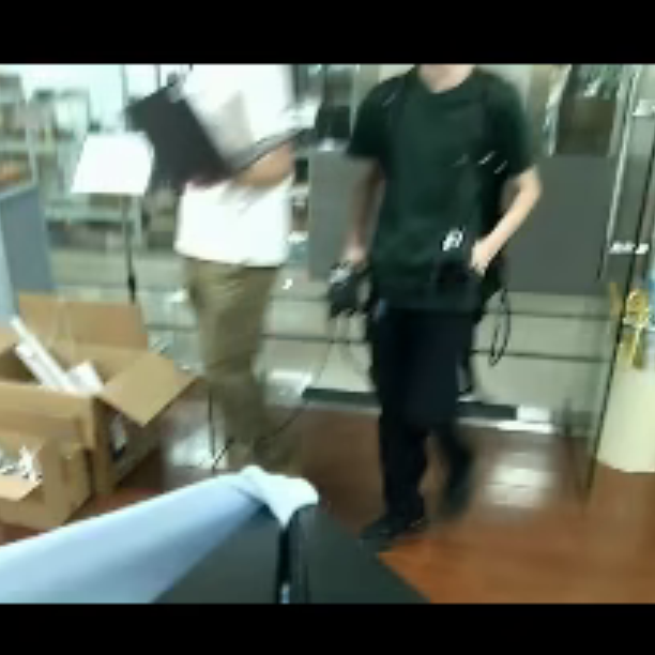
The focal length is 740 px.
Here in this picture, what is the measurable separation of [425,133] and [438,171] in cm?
8.2

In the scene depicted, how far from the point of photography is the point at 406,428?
1818mm

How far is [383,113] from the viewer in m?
1.605

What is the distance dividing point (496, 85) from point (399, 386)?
27.30 inches

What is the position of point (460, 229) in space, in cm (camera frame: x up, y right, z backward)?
(20.7, 28.1, -159.9)

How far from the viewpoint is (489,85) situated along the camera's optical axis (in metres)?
1.551

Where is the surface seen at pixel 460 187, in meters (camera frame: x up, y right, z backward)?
(0.290, 0.276, -1.577)

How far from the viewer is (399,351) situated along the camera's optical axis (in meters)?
1.745

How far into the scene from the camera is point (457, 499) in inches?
77.96

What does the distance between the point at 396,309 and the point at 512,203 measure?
341 mm

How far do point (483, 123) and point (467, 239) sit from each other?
9.18 inches

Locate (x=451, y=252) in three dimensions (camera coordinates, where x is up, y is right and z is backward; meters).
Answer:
(0.160, 0.263, -1.606)

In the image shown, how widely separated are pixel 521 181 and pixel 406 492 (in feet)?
2.677

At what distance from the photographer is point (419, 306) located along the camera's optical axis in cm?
165.9

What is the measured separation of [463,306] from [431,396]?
0.235 m

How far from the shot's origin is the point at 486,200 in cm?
162.3

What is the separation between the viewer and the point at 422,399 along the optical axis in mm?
1746

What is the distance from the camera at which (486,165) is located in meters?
1.595
